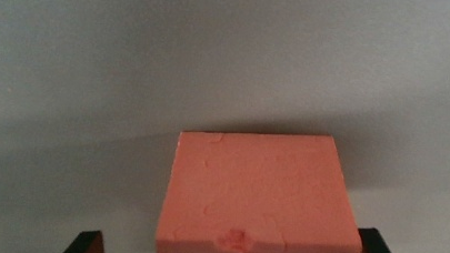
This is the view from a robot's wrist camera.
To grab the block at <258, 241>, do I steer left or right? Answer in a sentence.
Compared with the jaws, the block at <258, 241> is off to the right.
